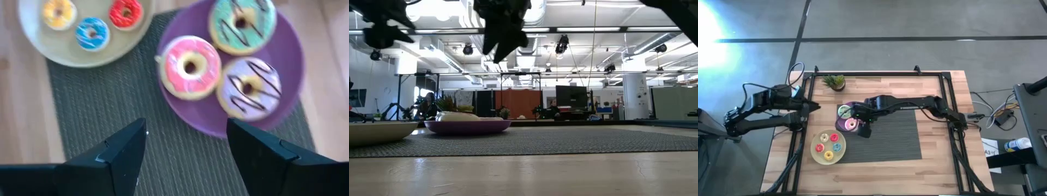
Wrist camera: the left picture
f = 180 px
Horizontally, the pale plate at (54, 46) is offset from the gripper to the left.
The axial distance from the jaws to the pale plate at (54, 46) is 17 cm.
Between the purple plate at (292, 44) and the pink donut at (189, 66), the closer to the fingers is the pink donut.
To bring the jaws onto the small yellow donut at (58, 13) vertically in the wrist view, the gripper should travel 8 cm up.
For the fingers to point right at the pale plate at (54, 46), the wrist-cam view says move up.
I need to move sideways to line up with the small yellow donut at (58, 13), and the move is 18 cm to the left.
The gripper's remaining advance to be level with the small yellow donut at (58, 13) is 19 cm.
